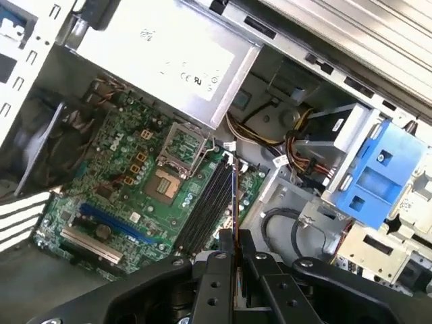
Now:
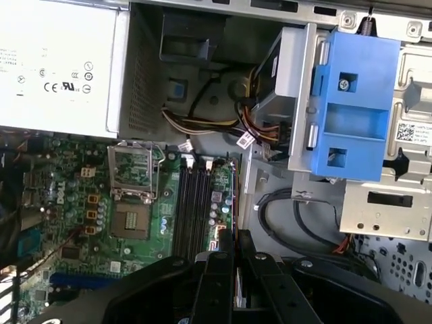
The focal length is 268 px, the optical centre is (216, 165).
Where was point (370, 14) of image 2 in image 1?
[416, 119]
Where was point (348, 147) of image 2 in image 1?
[366, 200]
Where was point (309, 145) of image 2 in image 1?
[341, 188]
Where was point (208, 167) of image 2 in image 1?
[243, 170]
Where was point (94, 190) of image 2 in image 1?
[144, 150]
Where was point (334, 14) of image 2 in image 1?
[393, 110]
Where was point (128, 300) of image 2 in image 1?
on the gripper
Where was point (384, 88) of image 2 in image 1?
[405, 171]
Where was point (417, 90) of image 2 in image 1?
[425, 181]
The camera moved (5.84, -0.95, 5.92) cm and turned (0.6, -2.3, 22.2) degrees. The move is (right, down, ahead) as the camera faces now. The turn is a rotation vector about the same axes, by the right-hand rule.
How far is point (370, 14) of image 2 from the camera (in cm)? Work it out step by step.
In image 1: (416, 119)
Lens distortion: small
With the camera's turn undone = (416, 119) rotated by (-0.6, 2.3, -22.2) degrees = (399, 44)
Shift in y = 44 − 14 = 30 px
Pixels from centre = 44 − 165 = -121 px
Depth = (focal length × move down − pixels from centre × move ahead) / shift = (268 × (-0.95) − (-121) × 5.92) / 30 = (-254.6 − (-716.32)) / 30 = 461.72 / 30 = 15.4 cm
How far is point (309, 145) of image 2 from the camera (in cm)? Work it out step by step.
In image 1: (341, 188)
Lens distortion: small
With the camera's turn undone = (341, 188) rotated by (-0.6, 2.3, -22.2) degrees = (354, 139)
Shift in x = 354 − 309 = 45 px
Pixels from centre = 354 − 216 = 138 px
Depth = (focal length × move right − pixels from centre × move ahead) / shift = (268 × 5.84 − 138 × 5.92) / 45 = (1565.12 − 816.96) / 45 = 748.16 / 45 = 16.6 cm
